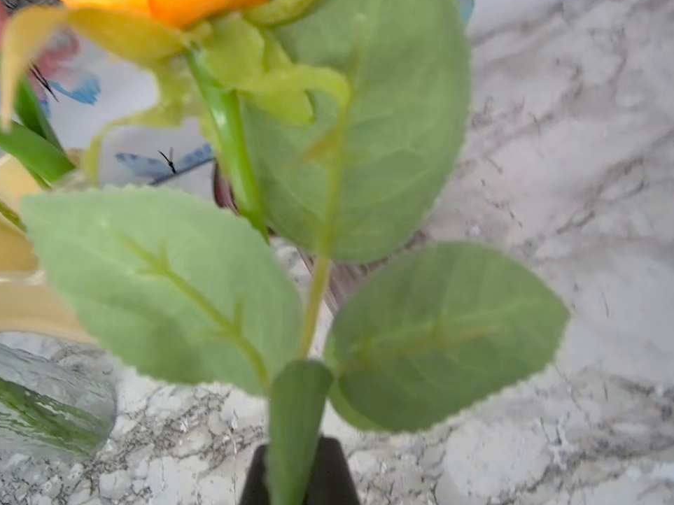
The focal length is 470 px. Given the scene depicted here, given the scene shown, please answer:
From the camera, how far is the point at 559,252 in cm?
38.6

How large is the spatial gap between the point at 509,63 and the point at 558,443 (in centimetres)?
32.9

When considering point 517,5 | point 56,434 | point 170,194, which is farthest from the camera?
point 517,5

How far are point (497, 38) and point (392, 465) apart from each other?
1.324 ft

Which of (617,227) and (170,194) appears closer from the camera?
(170,194)

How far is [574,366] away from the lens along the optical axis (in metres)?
0.350

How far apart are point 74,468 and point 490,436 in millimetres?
390

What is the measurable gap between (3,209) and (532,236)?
410 millimetres

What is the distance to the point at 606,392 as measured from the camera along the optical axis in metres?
0.339

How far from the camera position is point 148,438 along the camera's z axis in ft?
1.463

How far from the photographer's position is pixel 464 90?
8.0 cm

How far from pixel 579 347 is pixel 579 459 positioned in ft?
0.220

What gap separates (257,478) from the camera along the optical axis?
85mm

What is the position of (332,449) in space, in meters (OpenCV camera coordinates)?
(-0.002, 0.035, 0.095)

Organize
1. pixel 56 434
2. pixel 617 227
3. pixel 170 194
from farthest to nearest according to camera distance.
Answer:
pixel 56 434 → pixel 617 227 → pixel 170 194

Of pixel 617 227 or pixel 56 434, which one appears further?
pixel 56 434

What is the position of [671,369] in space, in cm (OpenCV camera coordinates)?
(20.8, 6.7, 33.2)

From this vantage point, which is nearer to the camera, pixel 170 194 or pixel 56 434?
pixel 170 194

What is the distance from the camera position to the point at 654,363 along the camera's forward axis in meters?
0.337

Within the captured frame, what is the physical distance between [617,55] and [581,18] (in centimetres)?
6.0

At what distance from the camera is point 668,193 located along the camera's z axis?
0.377 meters

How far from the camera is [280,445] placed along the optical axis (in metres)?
0.083

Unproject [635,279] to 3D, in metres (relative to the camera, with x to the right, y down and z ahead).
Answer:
(0.207, 0.015, 0.360)
